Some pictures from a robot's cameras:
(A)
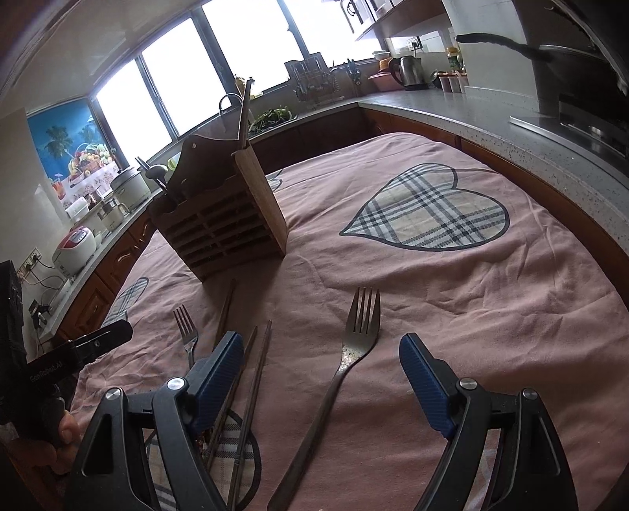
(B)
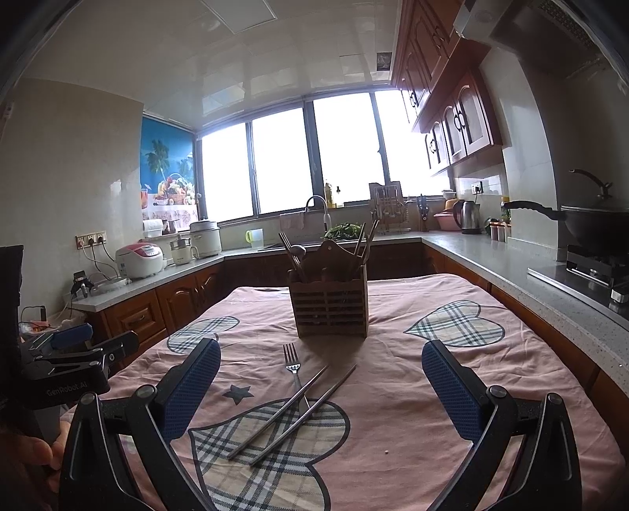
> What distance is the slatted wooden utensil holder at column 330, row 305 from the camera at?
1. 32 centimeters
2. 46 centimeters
2.
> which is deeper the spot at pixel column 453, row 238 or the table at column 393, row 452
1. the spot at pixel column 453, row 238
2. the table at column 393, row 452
1.
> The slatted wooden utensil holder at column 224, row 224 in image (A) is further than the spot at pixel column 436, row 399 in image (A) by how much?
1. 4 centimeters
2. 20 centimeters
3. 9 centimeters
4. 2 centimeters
2.
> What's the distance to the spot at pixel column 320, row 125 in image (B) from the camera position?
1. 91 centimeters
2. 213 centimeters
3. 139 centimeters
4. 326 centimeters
2.
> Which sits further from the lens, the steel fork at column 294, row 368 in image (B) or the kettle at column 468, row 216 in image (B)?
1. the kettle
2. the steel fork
1.
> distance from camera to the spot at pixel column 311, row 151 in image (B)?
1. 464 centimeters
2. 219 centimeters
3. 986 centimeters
2.
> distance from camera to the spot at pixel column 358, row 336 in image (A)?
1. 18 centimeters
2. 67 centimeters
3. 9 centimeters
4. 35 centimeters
1.
